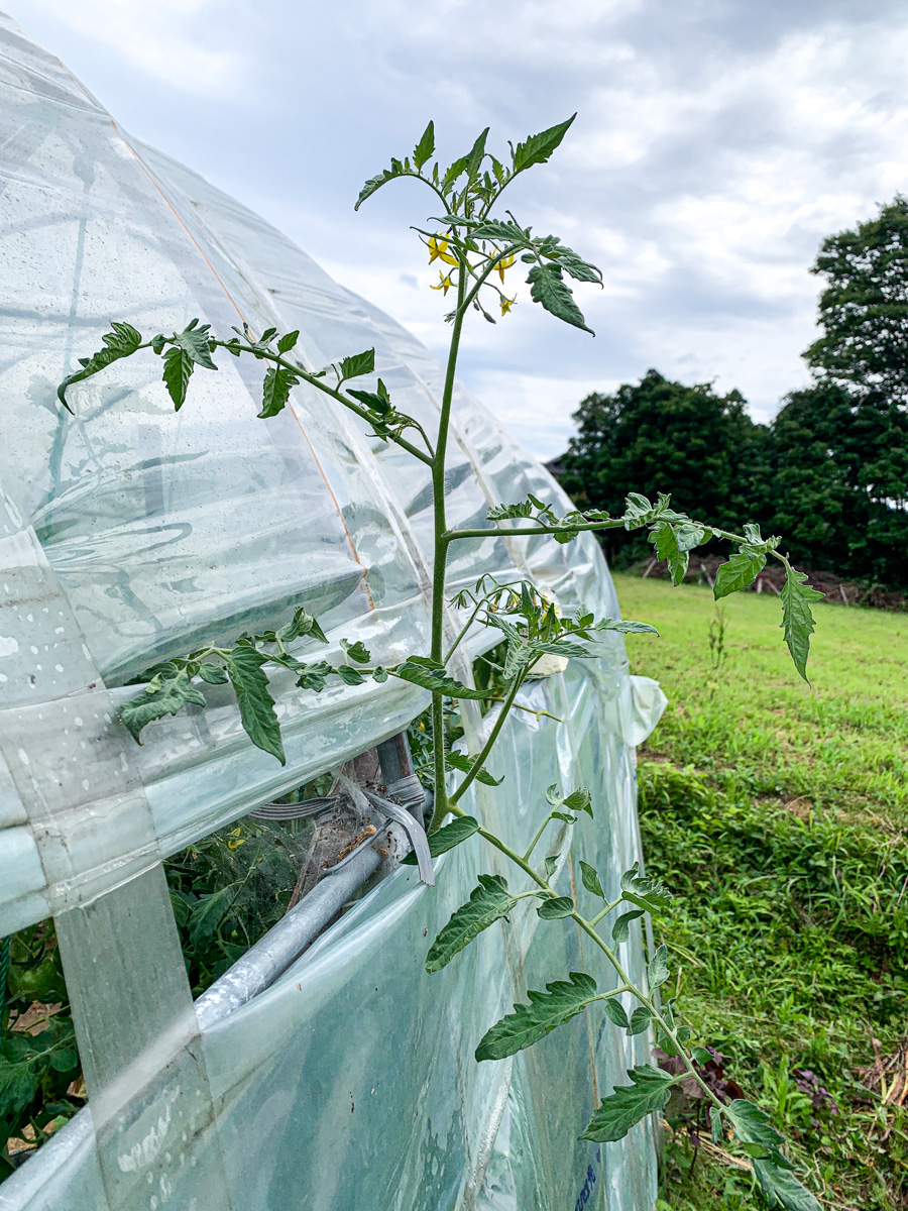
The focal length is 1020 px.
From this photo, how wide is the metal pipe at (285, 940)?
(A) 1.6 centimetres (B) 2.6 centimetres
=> B
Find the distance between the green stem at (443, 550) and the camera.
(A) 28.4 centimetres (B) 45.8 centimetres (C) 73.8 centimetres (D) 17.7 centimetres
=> C
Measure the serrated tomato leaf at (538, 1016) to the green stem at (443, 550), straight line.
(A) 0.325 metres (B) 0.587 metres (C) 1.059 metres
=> A
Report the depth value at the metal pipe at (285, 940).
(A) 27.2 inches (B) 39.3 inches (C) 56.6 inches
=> A
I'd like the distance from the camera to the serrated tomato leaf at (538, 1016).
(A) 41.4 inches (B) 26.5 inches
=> B
